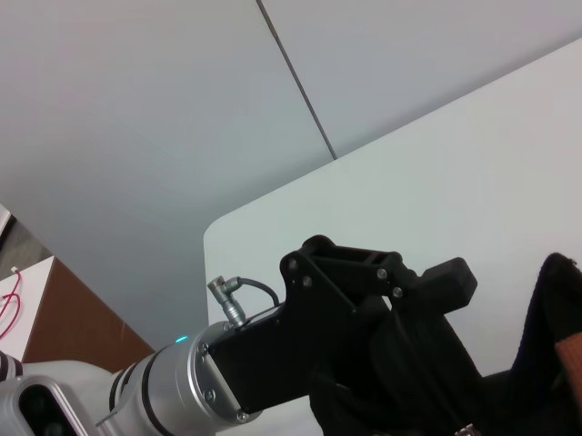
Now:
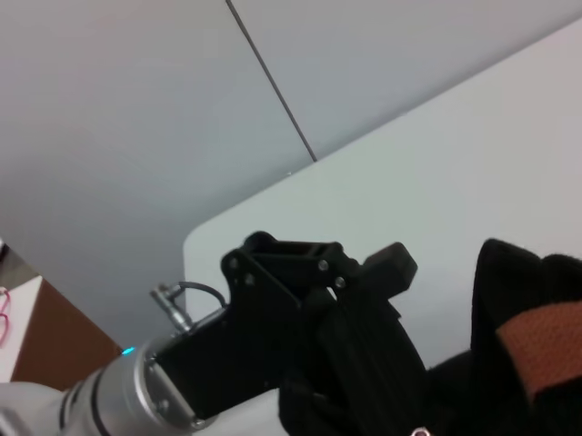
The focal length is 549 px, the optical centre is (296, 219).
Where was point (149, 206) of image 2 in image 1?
[171, 196]
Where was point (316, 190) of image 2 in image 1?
[335, 187]
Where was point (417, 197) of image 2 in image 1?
[437, 200]
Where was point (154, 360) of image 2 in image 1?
[206, 351]
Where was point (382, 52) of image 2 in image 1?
[406, 55]
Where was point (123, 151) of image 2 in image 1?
[148, 141]
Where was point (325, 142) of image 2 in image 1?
[345, 140]
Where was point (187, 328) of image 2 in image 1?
[240, 323]
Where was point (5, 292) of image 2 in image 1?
[17, 272]
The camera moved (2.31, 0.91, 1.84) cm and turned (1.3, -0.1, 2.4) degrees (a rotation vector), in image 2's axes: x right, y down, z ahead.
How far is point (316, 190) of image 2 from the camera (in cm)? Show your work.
Same point in image 1: (335, 187)
Lens distortion: small
Without the rotation = (335, 187) rotated by (-1.3, 0.1, -2.4) degrees = (335, 198)
Disparity in x = 335 - 316 = 19 px
Pixels from centre = 335 - 296 = 39 px
Depth = (focal length * move right - pixels from centre * move ahead) / disparity = (549 * 2.31 - 39 * 1.84) / 19 = (1268.19 - 71.76) / 19 = 1196.43 / 19 = 63.0 cm
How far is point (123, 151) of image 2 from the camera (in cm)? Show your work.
Same point in image 1: (148, 141)
Lens distortion: small
Without the rotation = (148, 141) rotated by (-1.3, 0.1, -2.4) degrees = (147, 160)
Disparity in x = 147 - 123 = 24 px
Pixels from centre = 147 - 296 = -149 px
Depth = (focal length * move right - pixels from centre * move ahead) / disparity = (549 * 2.31 - (-149) * 1.84) / 24 = (1268.19 - (-274.16)) / 24 = 1542.35 / 24 = 64.3 cm
